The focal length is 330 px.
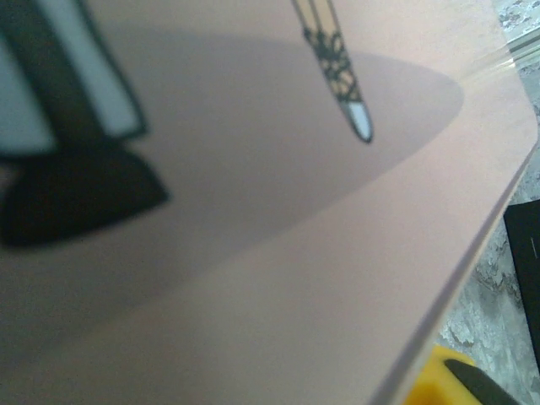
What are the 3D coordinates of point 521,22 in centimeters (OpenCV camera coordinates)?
(43.1, -31.5, 57.1)

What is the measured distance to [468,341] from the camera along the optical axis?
0.24 m

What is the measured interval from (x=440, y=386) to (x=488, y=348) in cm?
26.2

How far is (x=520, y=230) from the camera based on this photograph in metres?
0.36

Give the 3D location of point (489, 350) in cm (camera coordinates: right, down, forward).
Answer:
(17.0, 11.7, 25.9)

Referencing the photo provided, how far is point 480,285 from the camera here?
10.95 inches

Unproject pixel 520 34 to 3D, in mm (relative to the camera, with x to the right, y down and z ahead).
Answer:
(449, -308, 597)

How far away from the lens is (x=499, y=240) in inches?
13.72

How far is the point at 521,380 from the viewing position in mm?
290

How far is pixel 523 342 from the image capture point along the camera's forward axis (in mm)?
318

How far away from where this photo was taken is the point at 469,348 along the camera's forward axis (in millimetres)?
234

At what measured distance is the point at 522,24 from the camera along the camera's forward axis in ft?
1.90

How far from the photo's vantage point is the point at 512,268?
0.35 meters
